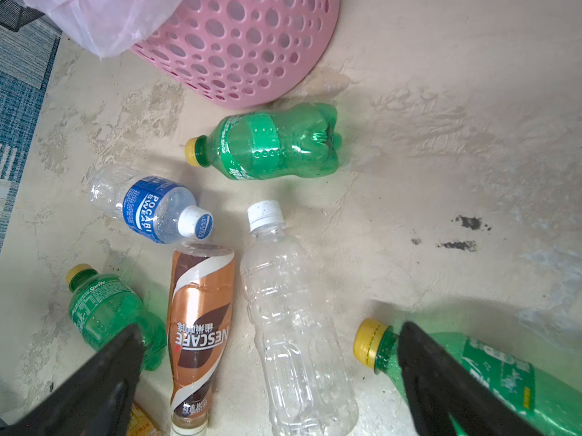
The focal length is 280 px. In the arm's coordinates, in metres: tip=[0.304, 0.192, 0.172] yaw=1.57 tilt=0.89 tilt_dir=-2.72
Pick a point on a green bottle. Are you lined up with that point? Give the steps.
Green bottle: pixel (261, 144)
Where the gripper would land if lowered vertically: (352, 311)
Gap right in the picture ≈ -0.050 m
Gap up in the picture ≈ 0.126 m
Picture right, in the arm's axes = (cos(yaw), sin(yaw)) = (cos(1.57), sin(1.57)) = (0.001, 1.000)
Picture up, in the arm's axes = (-sin(yaw), cos(yaw)) = (-1.000, 0.001)
Move = gap right × picture right + gap up × picture up = -0.050 × (0.001, 1.000) + 0.126 × (-1.000, 0.001) = (-0.126, -0.050) m
Target = tip + move = (0.304, 0.192) + (-0.126, -0.050) = (0.178, 0.142) m
Length of the move = √((-0.126)² + (-0.050)²) = 0.136 m
Lined up (within 0.02 m)? 0.136 ≥ 0.02, so no
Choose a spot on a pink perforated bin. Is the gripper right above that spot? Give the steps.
Pink perforated bin: pixel (242, 40)
Where the gripper would land if lowered vertically: (352, 311)
Gap right in the picture ≈ -0.044 m
Gap up in the picture ≈ 0.188 m
Picture right, in the arm's axes = (cos(yaw), sin(yaw)) = (cos(1.57), sin(1.57)) = (0.001, 1.000)
Picture up, in the arm's axes = (-sin(yaw), cos(yaw)) = (-1.000, 0.001)
Move = gap right × picture right + gap up × picture up = -0.044 × (0.001, 1.000) + 0.188 × (-1.000, 0.001) = (-0.188, -0.044) m
Target = tip + move = (0.304, 0.192) + (-0.188, -0.044) = (0.116, 0.148) m
Length of the move = √((-0.188)² + (-0.044)²) = 0.193 m
Lined up (within 0.02 m)? 0.193 ≥ 0.02, so no
